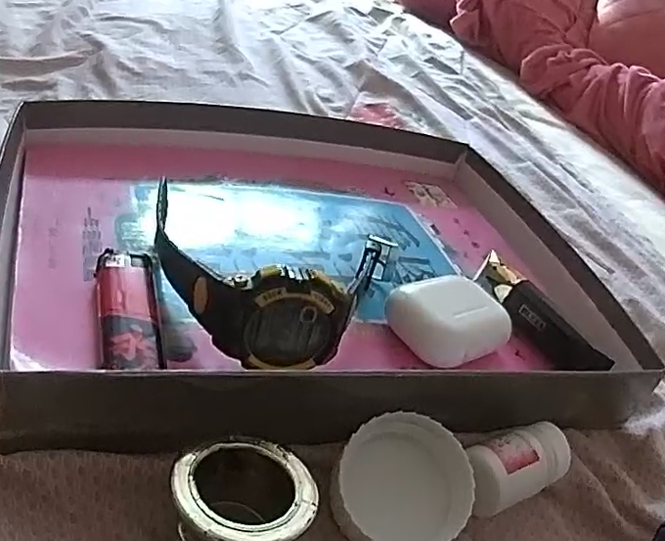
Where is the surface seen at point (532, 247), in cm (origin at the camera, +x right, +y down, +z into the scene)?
(12.6, -2.0, 37.0)

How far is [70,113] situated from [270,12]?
1.564ft

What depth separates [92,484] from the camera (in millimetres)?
164

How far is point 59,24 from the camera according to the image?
532 mm

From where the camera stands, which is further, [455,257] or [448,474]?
[455,257]

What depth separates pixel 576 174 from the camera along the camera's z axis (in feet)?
2.058

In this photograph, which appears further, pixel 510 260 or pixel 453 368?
pixel 510 260

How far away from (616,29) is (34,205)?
3.218 feet

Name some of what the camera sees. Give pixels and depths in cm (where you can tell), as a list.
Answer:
- white earbud case [448,323]: 25.0 cm
- shallow brown box [299,411]: 19.3 cm
- white lid [402,489]: 19.3 cm
- white pill bottle [519,465]: 20.9 cm
- red lighter [125,313]: 21.1 cm
- metal ring [245,509]

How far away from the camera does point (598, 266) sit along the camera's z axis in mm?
436

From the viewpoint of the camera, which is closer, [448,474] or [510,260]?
[448,474]

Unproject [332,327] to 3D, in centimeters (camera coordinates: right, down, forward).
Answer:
(0.0, 2.0, 21.3)

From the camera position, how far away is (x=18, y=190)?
11.01 inches

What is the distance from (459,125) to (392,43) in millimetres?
241

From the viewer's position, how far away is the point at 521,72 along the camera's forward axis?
0.896 metres

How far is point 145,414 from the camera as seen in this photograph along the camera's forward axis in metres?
0.172

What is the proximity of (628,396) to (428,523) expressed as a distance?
5.55 inches

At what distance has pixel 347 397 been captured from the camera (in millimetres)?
196
